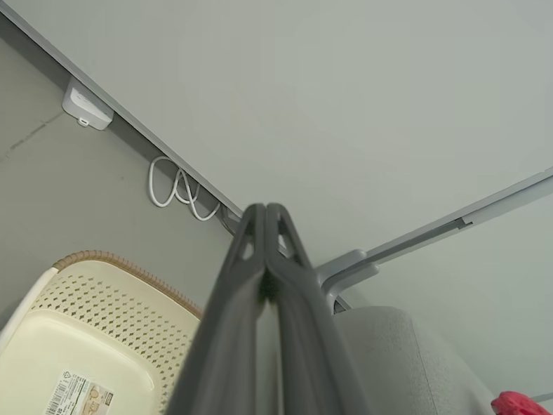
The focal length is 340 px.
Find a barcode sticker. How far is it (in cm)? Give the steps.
Position in the image: (80, 402)
Edges: (53, 392), (105, 414)
Apparent span = √((105 − 53)² + (414 − 392)²) = 56 px
Physical span ≈ 7.6 cm
Distance = focal length × physical span / apparent span = 340 × 7.6 / 56 = 46.1 cm
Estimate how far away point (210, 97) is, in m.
0.666
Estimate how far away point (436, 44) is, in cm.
58.4
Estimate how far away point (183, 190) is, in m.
0.832
